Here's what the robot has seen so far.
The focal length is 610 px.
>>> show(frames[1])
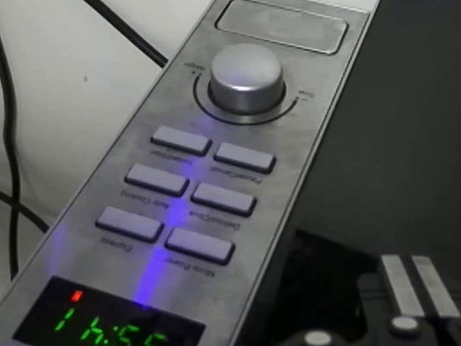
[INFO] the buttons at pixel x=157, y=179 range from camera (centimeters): 23.2
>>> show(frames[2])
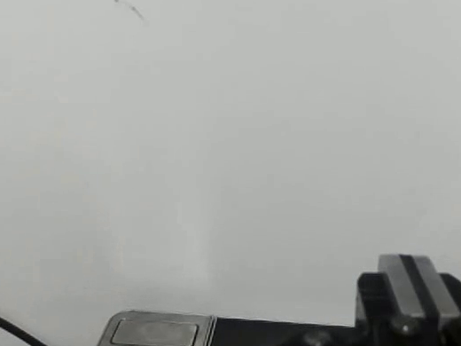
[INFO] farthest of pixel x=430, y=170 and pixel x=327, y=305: pixel x=327, y=305
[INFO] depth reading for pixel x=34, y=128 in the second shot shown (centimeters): 42.9
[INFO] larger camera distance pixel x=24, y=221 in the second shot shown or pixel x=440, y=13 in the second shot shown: pixel x=24, y=221 in the second shot shown
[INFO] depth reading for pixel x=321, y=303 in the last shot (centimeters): 46.2
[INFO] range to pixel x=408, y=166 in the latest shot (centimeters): 40.1
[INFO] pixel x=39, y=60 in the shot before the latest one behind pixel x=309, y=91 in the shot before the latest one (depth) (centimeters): 18.5
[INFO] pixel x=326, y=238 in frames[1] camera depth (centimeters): 20.5
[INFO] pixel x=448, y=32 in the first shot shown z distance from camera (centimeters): 27.3
